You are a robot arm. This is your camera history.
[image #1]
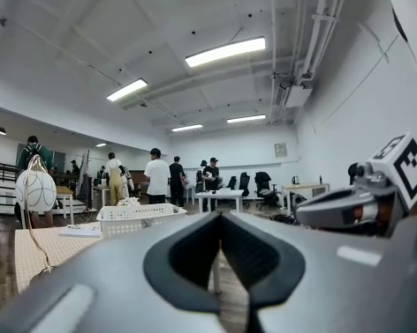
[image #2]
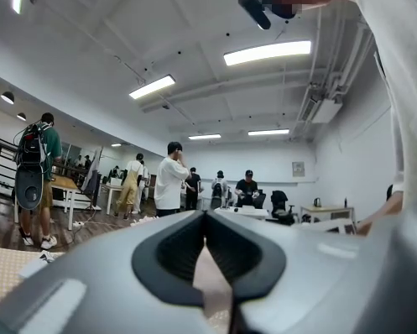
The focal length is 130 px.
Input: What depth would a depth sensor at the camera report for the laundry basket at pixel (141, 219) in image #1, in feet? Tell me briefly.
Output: Approximately 1.5 feet.
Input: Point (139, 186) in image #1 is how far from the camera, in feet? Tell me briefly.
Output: Looks like 18.7 feet.
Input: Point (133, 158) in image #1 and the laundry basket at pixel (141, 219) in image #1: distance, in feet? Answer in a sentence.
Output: It comes to 19.7 feet.
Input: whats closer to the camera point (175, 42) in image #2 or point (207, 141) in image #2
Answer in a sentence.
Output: Point (175, 42) in image #2 is nearer.
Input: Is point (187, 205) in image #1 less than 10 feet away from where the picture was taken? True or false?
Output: false
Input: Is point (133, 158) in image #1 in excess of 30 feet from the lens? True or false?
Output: false
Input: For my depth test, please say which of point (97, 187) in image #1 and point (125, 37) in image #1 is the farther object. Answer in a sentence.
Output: Point (97, 187) in image #1 is further.
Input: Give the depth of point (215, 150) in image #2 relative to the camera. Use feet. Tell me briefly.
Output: Roughly 16.9 feet.
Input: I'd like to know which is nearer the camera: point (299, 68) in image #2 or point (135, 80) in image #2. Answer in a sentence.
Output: It looks like point (299, 68) in image #2 is nearer.
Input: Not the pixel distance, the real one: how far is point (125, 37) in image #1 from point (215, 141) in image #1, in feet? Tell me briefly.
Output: 14.4 feet
